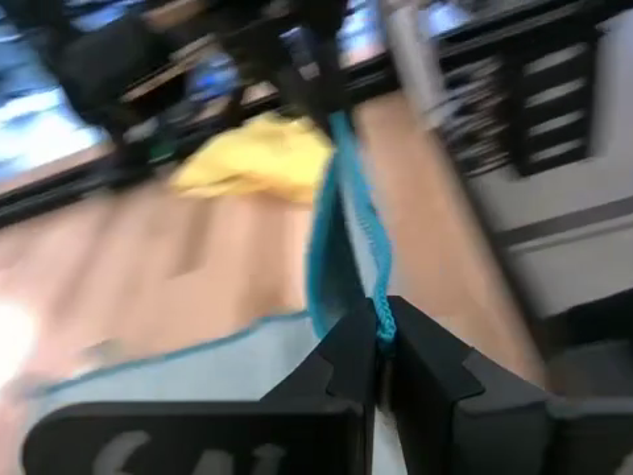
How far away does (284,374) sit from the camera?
276 mm

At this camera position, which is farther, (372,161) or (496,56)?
(496,56)

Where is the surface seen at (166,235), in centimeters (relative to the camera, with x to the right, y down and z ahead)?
(-15.6, -0.2, 45.4)

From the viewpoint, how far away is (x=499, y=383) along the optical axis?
0.061 m

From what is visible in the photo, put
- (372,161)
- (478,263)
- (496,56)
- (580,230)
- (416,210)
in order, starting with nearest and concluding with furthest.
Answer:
(478,263) → (416,210) → (372,161) → (496,56) → (580,230)

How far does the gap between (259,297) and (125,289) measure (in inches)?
5.98

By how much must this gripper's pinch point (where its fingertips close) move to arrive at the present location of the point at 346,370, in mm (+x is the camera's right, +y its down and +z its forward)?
(-11, 1, -42)

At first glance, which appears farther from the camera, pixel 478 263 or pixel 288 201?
pixel 288 201

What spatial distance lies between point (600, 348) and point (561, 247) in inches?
44.14

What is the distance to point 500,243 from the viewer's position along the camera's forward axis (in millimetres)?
289

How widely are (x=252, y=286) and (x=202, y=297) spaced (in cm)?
4.6

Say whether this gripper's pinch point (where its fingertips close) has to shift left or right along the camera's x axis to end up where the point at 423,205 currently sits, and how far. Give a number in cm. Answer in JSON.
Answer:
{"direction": "right", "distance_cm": 7.2}

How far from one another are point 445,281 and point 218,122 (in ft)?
1.208

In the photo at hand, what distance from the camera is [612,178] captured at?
4.061ft

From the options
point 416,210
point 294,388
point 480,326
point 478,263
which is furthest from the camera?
point 416,210

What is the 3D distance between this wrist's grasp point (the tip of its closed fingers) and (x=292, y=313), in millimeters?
209

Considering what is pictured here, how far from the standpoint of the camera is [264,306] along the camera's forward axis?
1.072 ft

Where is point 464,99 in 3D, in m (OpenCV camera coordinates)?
(0.177, -0.164, 0.500)

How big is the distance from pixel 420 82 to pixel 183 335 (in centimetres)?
32.4

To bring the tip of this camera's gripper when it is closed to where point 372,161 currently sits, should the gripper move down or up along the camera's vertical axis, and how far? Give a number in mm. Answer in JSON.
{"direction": "up", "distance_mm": 95}

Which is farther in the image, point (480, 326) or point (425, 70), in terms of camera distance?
point (425, 70)

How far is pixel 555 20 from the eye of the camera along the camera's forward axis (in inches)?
17.61

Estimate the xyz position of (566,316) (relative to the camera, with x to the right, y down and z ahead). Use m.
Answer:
(0.143, 0.045, 0.236)

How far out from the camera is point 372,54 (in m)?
0.535

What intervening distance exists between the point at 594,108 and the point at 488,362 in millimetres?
569

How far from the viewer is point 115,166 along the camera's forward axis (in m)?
0.564

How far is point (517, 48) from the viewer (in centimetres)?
46.6
